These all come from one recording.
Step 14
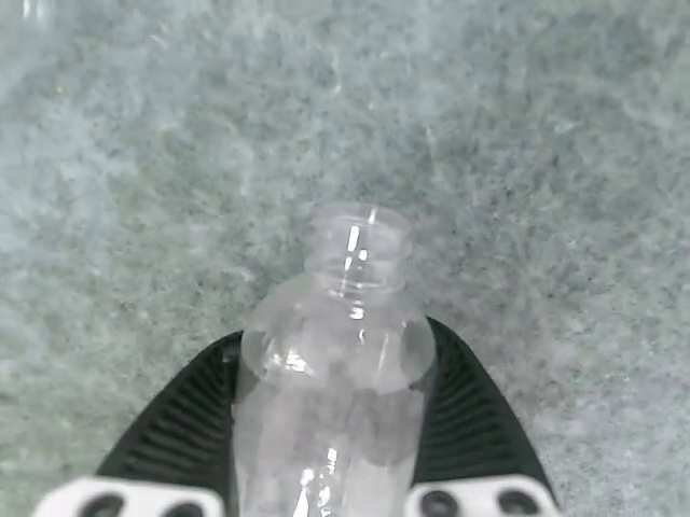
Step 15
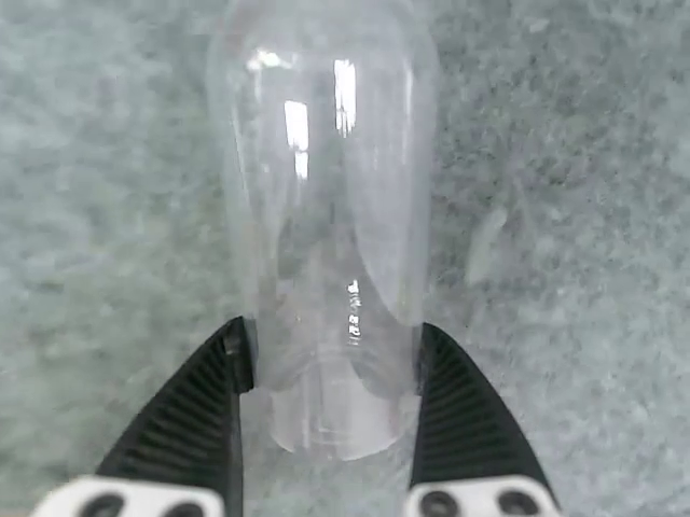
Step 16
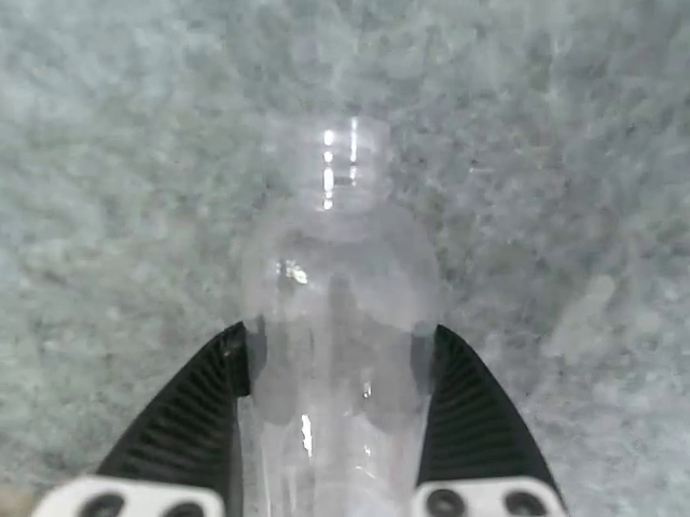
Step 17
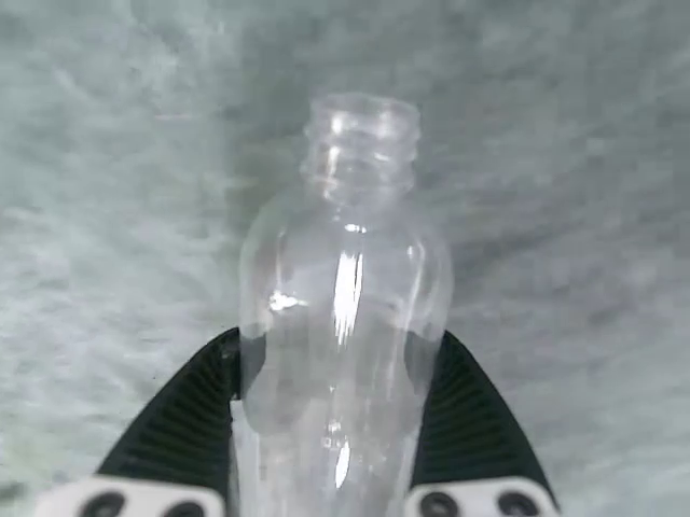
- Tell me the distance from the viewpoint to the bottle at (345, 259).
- Roughly 11.1cm
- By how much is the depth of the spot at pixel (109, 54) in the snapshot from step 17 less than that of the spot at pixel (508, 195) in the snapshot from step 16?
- 2.1cm
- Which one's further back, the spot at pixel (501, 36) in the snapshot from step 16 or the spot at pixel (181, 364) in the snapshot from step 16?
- The spot at pixel (181, 364) in the snapshot from step 16
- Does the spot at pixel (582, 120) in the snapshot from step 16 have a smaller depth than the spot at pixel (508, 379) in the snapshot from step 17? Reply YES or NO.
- YES
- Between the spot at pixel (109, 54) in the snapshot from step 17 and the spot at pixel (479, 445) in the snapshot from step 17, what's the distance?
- Roughly 10.7cm
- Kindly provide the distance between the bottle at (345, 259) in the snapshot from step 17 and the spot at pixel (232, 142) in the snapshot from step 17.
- Roughly 3.6cm
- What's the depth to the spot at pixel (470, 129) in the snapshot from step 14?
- Roughly 12.2cm
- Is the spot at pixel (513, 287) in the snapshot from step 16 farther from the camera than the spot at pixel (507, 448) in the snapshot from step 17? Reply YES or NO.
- YES
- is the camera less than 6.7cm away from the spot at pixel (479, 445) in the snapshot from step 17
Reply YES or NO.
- NO
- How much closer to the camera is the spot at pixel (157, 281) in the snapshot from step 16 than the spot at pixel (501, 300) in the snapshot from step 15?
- 3.7cm
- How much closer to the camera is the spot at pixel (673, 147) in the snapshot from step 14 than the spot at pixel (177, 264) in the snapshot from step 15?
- 3.3cm
